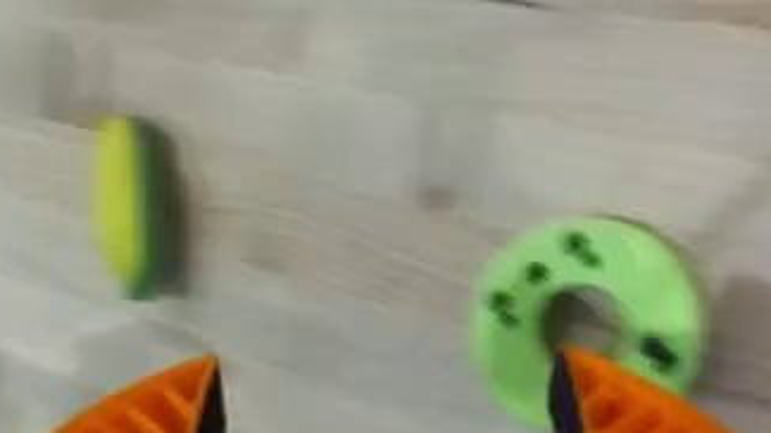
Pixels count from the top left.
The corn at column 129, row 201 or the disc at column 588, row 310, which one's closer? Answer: disc
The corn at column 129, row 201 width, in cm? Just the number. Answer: 4.1
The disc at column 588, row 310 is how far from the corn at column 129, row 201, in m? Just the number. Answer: 0.223
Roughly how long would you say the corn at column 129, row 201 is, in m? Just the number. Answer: 0.088
